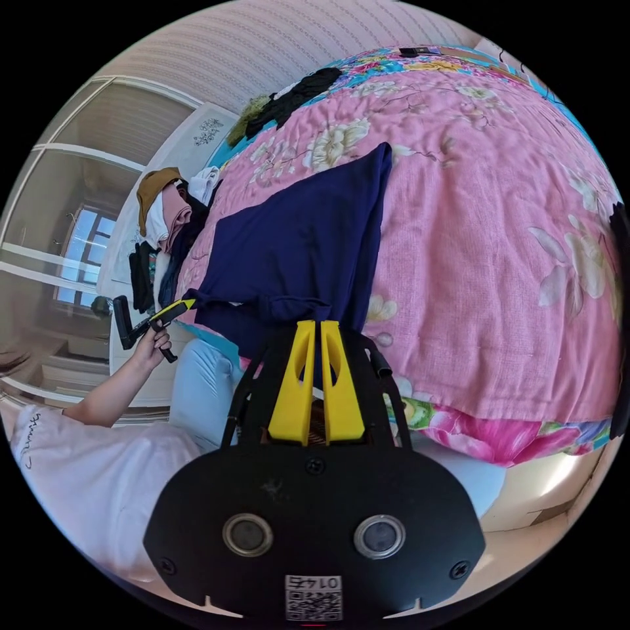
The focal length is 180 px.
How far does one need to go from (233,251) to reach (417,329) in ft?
1.301

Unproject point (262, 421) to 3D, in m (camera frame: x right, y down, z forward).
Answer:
(-0.020, 0.037, 0.061)

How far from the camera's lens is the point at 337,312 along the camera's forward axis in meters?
0.196

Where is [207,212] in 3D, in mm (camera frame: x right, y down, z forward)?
(-466, -463, 631)

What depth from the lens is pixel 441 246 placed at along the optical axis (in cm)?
15.2

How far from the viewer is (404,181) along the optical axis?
178mm

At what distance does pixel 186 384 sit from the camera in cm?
43.7

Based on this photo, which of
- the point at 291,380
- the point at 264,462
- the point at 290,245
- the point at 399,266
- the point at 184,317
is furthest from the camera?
the point at 184,317

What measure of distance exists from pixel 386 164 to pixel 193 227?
0.787 metres

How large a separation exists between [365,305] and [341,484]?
0.550 ft

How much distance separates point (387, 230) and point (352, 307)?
10.1cm

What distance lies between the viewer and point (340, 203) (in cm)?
21.7

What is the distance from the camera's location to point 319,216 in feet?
0.786

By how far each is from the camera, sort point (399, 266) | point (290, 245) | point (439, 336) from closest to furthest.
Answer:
point (439, 336), point (399, 266), point (290, 245)

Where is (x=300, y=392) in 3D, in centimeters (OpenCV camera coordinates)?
(-0.6, 3.0, 7.2)

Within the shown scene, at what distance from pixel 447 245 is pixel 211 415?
57.3 cm

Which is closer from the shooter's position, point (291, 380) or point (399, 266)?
point (291, 380)

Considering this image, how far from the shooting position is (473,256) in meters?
0.126

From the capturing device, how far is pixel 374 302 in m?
0.187

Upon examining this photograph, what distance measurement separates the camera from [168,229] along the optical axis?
0.532 m

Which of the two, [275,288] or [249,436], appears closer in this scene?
[249,436]

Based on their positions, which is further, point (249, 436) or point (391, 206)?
point (391, 206)

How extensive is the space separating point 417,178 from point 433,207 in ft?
0.167
